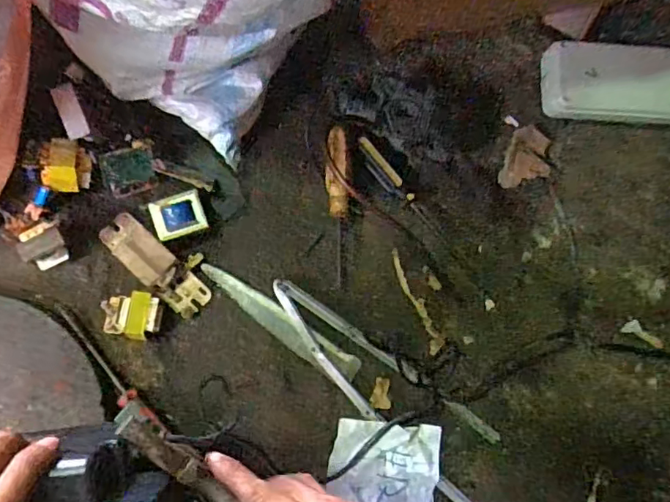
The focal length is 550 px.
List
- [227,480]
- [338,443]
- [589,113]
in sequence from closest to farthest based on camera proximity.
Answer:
[227,480] < [338,443] < [589,113]

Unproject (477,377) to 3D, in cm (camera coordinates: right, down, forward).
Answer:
(14.7, 13.2, 58.3)

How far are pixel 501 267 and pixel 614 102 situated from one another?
0.213 meters

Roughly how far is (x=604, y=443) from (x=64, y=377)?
54.1cm

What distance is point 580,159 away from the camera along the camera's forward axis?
62.9 centimetres

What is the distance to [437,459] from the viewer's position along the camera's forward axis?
21.76 inches

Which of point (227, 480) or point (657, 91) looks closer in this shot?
point (227, 480)

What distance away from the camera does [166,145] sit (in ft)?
1.883

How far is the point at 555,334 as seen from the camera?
59.6 centimetres

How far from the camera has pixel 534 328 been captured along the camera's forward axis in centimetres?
59.8

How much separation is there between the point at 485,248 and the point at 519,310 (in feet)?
0.249

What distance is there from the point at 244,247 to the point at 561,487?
0.411 m

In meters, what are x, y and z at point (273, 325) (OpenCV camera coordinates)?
(-0.064, 0.077, 0.566)

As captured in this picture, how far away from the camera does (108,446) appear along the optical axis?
30.5 cm

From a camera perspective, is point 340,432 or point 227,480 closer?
point 227,480

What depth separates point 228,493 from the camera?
0.318 meters

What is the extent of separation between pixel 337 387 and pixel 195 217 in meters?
0.225

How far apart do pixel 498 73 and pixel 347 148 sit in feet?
0.651

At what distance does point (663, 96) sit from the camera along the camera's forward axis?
0.622 meters

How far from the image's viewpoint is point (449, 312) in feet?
1.919

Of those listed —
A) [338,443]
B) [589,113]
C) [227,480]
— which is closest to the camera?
[227,480]

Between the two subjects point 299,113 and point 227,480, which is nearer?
point 227,480

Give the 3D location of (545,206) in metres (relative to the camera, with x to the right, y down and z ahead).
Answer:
(0.230, -0.049, 0.619)
